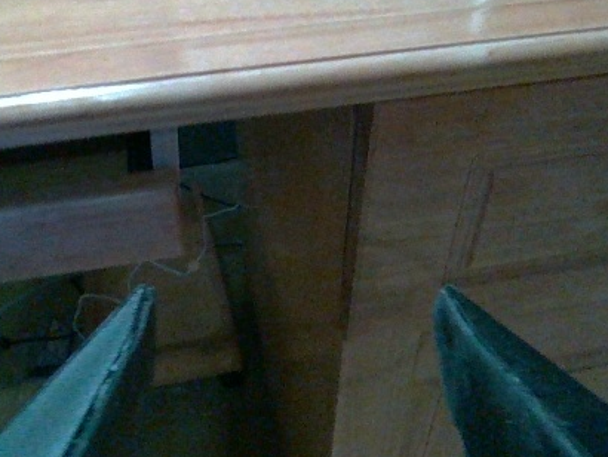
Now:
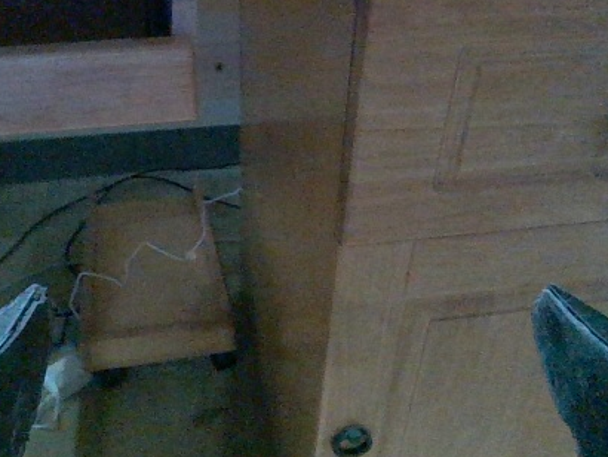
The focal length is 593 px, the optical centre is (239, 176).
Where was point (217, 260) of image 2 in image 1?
[219, 273]
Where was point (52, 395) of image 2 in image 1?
hidden
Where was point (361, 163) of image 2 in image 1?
[365, 272]
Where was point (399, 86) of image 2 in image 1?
[405, 199]
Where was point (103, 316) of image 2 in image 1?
hidden
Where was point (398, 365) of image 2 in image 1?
[408, 437]
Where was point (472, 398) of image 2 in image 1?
out of view
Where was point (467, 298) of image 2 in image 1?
hidden
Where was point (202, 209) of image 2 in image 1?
[202, 217]
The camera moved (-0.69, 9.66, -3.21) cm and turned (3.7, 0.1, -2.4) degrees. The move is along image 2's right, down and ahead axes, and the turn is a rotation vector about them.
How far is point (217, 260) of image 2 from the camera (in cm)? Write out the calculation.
In image 1: (219, 273)
Lens distortion: small
With the camera's turn undone = (219, 273) rotated by (-3.7, -0.1, 2.4) degrees = (213, 312)
Disparity in y = 312 − 260 = 52 px
Pixels from centre = 312 − 176 = 136 px
Depth = (focal length × move down − pixels from centre × move ahead) ÷ disparity = (593 × 9.66 − 136 × (-3.21)) ÷ 52 = (5728.38 − (-436.56)) ÷ 52 = 6164.94 ÷ 52 = 118.6 cm
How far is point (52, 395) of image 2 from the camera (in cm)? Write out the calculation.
In image 1: hidden, so can't triangulate
Depth by eye ≈ 102.0 cm
